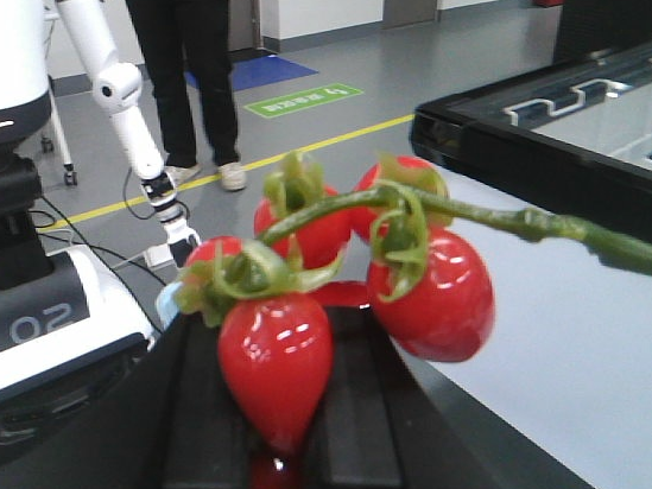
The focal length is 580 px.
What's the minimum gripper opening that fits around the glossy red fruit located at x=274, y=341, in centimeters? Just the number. 1.6
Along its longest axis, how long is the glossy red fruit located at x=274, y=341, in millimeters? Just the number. 23
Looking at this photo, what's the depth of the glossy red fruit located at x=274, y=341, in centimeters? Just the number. 8.7
